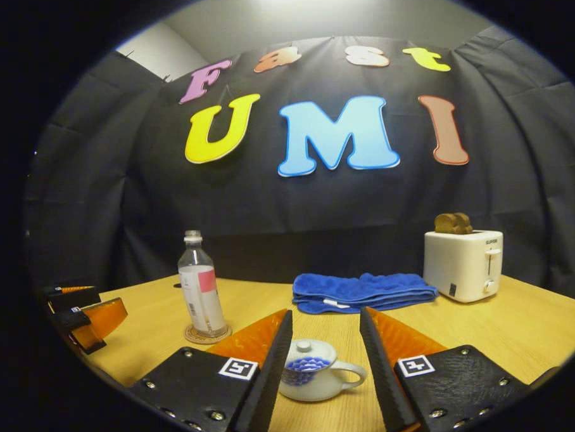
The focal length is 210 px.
* **measured depth of the folded blue towel seen at x=360, y=291:** 417 millimetres.
* **point-to-point distance the round coaster seen at x=206, y=335–pixel x=216, y=262:** 457 millimetres.
* **depth to pixel x=343, y=155:** 589 millimetres.
* **the round coaster seen at x=206, y=335 range from camera:** 267 millimetres.
* **camera range to the white toaster seen at x=463, y=264:** 274 millimetres.
* **nearer of pixel x=216, y=262 and pixel x=289, y=366:** Pixel x=289, y=366.
* **distance pixel x=365, y=186 to pixel x=388, y=265:** 281 millimetres.
